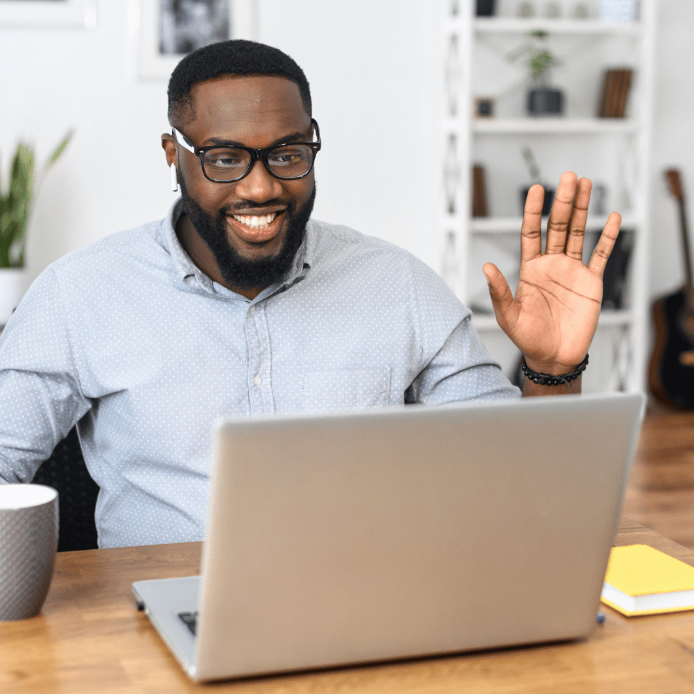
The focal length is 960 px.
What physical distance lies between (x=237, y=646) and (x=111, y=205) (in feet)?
10.5

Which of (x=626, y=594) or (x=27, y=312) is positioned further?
(x=27, y=312)

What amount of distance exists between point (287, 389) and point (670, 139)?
3.72 meters

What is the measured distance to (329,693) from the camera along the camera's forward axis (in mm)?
745

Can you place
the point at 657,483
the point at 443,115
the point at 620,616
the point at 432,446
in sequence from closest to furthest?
the point at 432,446 → the point at 620,616 → the point at 657,483 → the point at 443,115

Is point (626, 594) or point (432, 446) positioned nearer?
point (432, 446)

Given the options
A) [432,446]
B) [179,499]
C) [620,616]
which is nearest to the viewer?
[432,446]

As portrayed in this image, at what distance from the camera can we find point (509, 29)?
400 centimetres

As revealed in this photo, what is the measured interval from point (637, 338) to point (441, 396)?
120 inches

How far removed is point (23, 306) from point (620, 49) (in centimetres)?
369

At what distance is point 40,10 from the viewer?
11.6 ft

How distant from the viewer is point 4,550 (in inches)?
33.5

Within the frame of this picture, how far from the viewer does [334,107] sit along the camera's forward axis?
3.95 metres

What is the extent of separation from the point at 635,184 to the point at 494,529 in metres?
3.78

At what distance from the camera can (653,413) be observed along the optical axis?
4430 mm

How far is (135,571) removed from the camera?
1000mm

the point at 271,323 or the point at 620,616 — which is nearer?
the point at 620,616

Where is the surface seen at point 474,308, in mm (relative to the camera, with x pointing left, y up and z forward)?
(-563, 172, 4242)

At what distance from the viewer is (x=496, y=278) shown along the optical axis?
1291 millimetres

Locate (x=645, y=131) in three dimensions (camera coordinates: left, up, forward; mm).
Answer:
(-1306, 943, 4190)

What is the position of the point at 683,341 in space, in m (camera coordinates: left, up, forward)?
(-1.54, 0.03, 4.39)

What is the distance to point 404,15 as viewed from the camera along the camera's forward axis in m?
3.99

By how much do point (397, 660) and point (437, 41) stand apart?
362cm
